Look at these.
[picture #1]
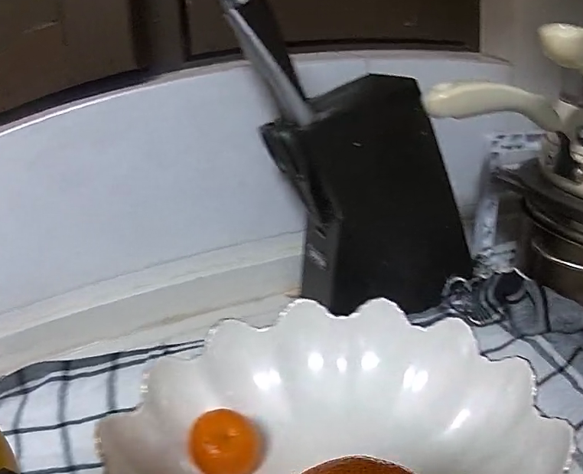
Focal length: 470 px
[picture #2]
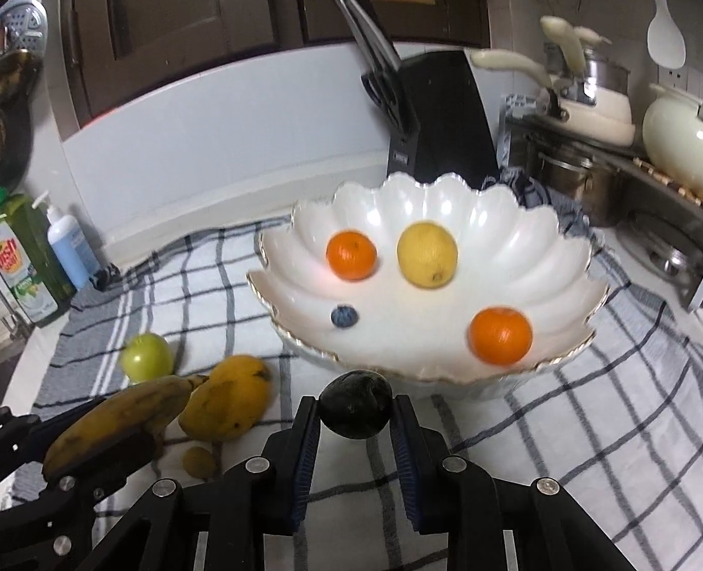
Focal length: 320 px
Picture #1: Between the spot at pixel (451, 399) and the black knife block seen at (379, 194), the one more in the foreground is the spot at pixel (451, 399).
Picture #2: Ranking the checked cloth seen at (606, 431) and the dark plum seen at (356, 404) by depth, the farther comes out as the checked cloth.
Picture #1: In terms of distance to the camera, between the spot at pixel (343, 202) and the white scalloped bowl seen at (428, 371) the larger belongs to the spot at pixel (343, 202).
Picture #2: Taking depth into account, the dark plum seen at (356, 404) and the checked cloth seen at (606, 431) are 201 millimeters apart.
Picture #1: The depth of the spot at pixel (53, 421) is 376 millimeters.
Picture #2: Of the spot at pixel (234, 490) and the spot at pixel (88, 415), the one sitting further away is the spot at pixel (88, 415).
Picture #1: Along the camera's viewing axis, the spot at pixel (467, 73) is 507 millimeters out.
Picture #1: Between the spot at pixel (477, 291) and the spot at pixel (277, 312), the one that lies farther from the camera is the spot at pixel (277, 312).
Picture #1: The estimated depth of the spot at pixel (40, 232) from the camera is 448 millimeters.
